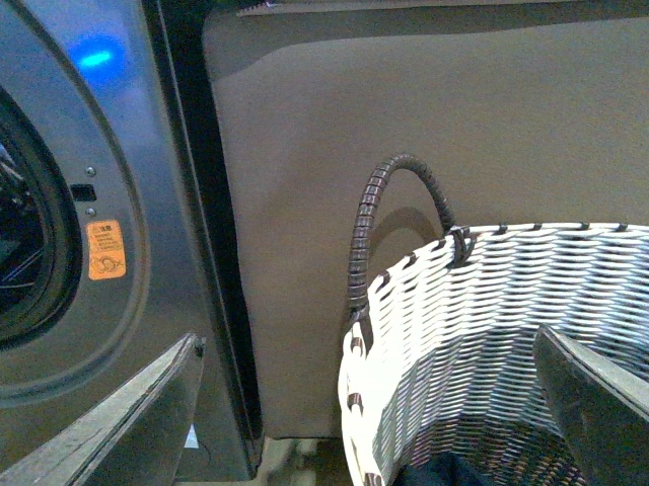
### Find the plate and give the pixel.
Can't see any plate.

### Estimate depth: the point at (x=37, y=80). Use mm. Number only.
299

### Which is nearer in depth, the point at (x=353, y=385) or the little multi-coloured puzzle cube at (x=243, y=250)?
No little multi-coloured puzzle cube visible.

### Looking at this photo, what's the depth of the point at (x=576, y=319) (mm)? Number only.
403

